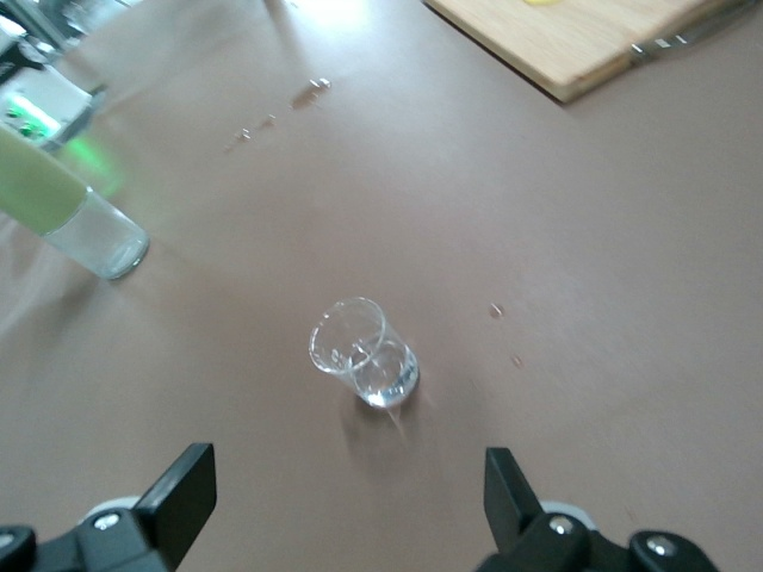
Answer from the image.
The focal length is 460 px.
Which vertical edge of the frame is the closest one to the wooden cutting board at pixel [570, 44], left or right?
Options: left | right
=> right
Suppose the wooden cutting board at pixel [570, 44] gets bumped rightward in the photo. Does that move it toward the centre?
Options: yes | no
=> no
